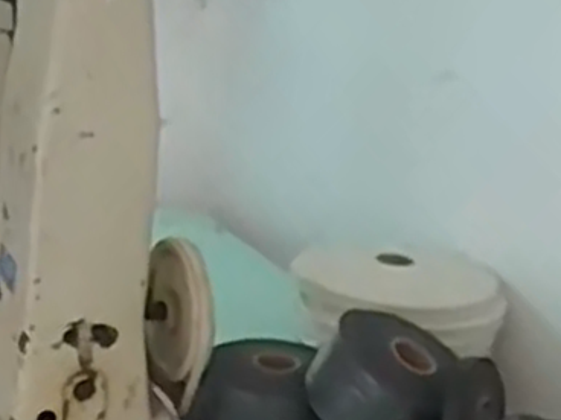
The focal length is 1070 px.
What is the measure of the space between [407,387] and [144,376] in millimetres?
216

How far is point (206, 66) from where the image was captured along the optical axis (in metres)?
1.675

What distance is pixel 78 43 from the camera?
790mm

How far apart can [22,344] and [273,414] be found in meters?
0.214

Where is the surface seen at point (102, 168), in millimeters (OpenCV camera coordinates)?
(-139, -33, 827)

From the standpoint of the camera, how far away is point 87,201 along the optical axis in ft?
2.720

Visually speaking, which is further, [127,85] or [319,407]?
[319,407]

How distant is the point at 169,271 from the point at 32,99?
20.3cm

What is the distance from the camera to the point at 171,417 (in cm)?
91.3

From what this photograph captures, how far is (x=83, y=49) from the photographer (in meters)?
0.790

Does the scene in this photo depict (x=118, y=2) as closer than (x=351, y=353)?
Yes

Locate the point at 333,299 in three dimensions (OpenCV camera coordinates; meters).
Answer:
(0.047, 0.080, 0.960)

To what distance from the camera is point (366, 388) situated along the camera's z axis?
86.1 cm

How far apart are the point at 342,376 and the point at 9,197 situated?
12.43 inches

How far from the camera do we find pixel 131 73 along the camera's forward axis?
814 mm

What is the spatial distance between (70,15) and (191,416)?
0.367 metres

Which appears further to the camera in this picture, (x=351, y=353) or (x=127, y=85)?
(x=351, y=353)

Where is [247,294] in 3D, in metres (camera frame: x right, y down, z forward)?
(-0.045, 0.115, 1.457)

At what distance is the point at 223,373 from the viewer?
3.012 ft

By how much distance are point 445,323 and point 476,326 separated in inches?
1.39

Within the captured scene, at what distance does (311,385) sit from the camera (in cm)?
91.2
